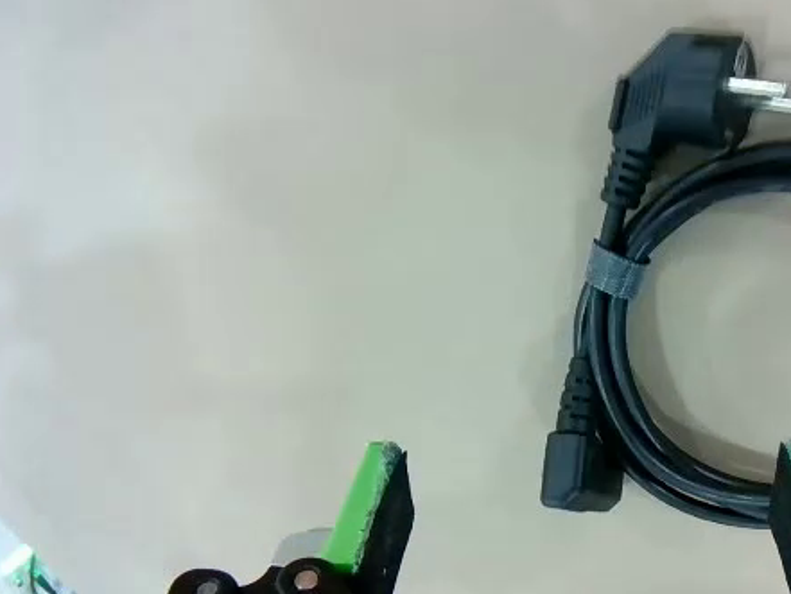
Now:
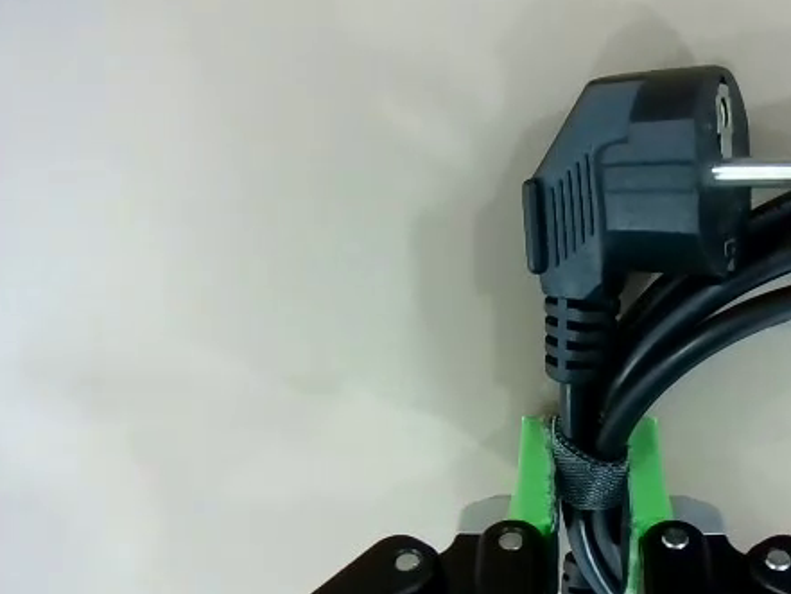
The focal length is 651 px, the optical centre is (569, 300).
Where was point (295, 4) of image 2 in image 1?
out of view
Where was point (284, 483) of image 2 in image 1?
[364, 255]
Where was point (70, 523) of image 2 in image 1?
[179, 273]
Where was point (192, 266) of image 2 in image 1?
[361, 85]
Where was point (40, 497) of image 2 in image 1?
[163, 249]
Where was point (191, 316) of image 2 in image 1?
[347, 118]
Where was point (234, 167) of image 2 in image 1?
[410, 29]
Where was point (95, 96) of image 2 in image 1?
out of view
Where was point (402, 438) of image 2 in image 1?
[458, 232]
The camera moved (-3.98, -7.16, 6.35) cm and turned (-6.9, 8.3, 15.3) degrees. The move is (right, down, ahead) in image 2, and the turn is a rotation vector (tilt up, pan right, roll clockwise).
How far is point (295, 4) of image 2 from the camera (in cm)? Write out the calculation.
In image 1: out of view, so can't triangulate
Depth by eye: about 12.0 cm
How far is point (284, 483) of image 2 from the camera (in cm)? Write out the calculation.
In image 1: (364, 255)
Lens distortion: too large to triangulate
Depth by eye: about 16.8 cm
